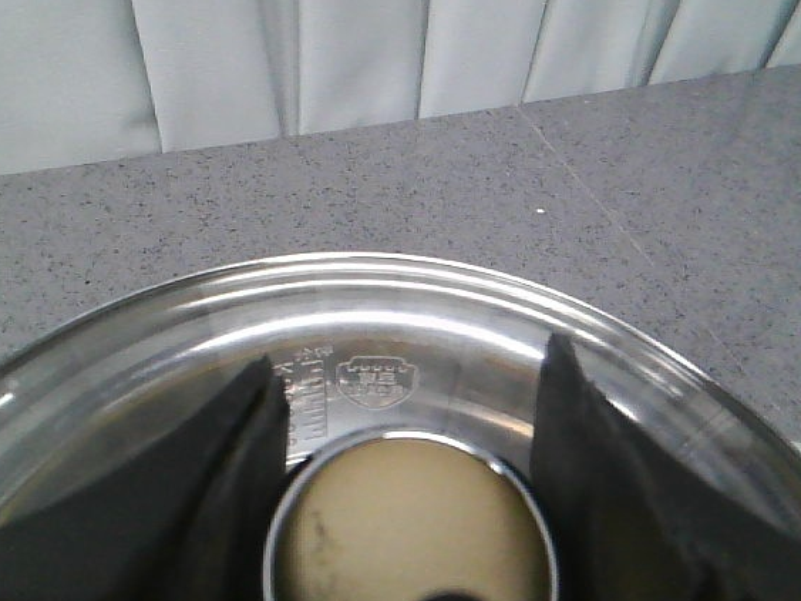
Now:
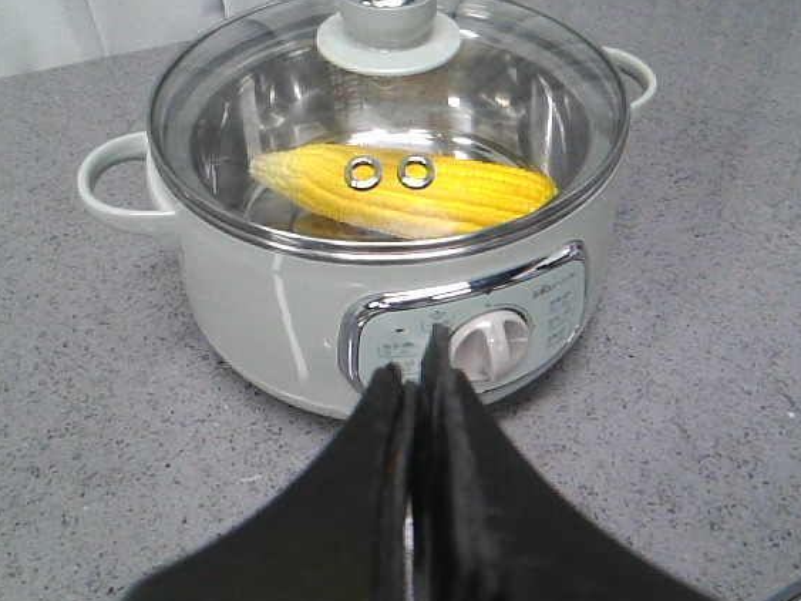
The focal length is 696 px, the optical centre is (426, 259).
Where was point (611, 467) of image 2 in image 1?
out of view
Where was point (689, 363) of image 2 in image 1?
out of view
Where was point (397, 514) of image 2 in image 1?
on the gripper
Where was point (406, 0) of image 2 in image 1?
out of view
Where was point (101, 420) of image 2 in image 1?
out of view
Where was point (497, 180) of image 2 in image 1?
out of view
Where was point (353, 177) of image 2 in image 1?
out of view
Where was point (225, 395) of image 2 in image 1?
out of view
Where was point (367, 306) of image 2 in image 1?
out of view
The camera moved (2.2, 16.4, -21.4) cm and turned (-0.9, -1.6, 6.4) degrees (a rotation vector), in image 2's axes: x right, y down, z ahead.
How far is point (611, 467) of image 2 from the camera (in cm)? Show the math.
In image 1: out of view, so can't triangulate
Depth by eye ≈ 35.6 cm
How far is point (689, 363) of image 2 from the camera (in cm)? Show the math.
In image 1: out of view, so can't triangulate
Depth by eye ≈ 40.2 cm
